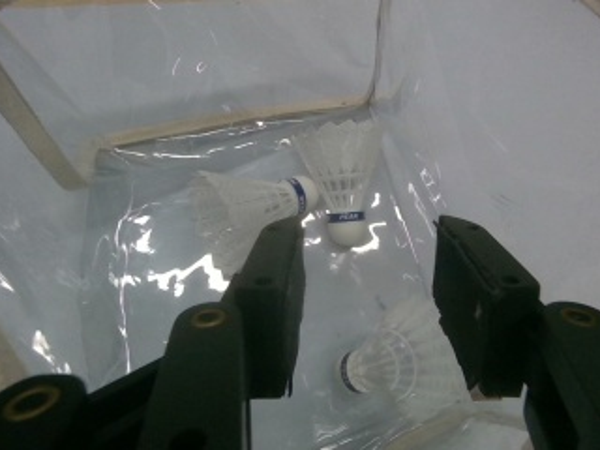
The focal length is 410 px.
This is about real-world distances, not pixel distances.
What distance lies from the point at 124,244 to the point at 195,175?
6.5 centimetres

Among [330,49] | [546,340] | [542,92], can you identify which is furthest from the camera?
[542,92]

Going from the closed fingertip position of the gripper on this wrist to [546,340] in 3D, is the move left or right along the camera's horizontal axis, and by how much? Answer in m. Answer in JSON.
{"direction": "right", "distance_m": 0.022}

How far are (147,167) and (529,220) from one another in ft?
0.973

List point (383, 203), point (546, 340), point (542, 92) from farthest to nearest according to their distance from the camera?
point (542, 92), point (383, 203), point (546, 340)

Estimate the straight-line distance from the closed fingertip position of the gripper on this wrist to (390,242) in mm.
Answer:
190

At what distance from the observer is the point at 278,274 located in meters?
0.078

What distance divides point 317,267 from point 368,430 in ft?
0.364

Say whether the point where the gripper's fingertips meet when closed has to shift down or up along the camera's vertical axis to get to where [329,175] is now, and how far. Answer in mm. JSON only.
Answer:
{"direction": "up", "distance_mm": 41}

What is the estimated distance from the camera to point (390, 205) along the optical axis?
0.305 m

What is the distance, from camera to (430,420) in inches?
10.44

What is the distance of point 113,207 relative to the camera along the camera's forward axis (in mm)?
277

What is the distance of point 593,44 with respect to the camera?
0.387m

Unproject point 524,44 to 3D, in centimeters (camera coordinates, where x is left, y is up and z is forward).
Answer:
(-21.3, 17.3, 37.0)

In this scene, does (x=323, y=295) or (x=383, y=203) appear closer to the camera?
(x=323, y=295)

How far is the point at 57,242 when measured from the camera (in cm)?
26.7

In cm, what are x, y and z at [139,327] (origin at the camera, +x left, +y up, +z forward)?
(10.0, -6.4, 26.2)

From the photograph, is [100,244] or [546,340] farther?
[100,244]

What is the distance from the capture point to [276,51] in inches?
12.79

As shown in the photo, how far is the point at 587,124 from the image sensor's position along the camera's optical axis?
1.173 feet

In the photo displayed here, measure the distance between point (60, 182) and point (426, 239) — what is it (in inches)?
9.44

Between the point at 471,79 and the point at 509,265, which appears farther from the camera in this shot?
the point at 471,79

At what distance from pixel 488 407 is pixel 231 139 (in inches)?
10.34

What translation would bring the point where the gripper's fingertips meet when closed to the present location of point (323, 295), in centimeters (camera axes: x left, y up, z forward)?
(0.2, -4.1, 16.7)

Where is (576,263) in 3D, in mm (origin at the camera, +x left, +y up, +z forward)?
(-228, -32, 317)

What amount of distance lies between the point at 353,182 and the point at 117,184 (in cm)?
15.8

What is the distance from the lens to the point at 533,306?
0.226ft
